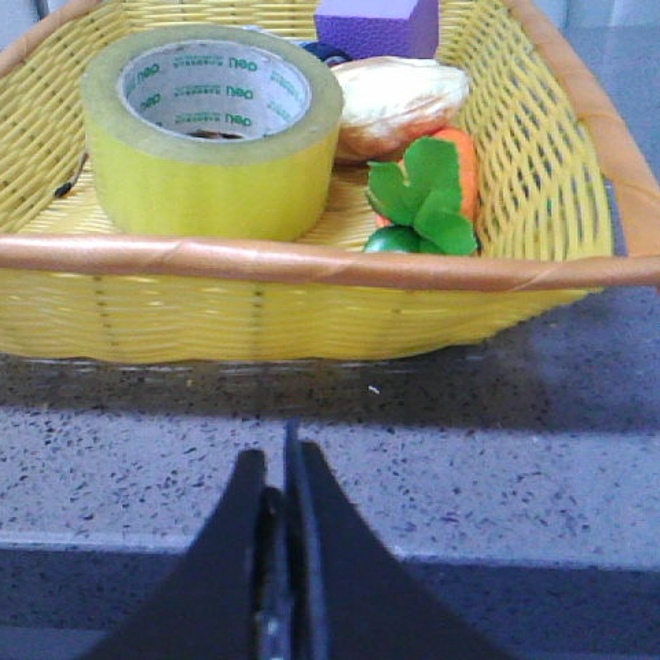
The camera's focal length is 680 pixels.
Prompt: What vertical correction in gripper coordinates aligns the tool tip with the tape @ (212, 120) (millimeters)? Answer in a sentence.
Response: The up/down offset of the tape @ (212, 120) from the tool axis, in the gripper's frame, is 42 mm up.

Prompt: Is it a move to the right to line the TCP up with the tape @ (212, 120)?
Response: no

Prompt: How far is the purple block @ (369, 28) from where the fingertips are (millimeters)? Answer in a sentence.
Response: The purple block @ (369, 28) is located 355 mm from the end effector's fingertips.

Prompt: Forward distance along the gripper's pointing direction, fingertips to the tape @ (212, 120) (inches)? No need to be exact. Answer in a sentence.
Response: Only counting the approach direction, the tape @ (212, 120) is forward of the fingertip plane by 10 in.

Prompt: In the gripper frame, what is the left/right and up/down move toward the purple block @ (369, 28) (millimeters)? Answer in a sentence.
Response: The sideways and vertical offset from the gripper's axis to the purple block @ (369, 28) is 55 mm right and 88 mm up.

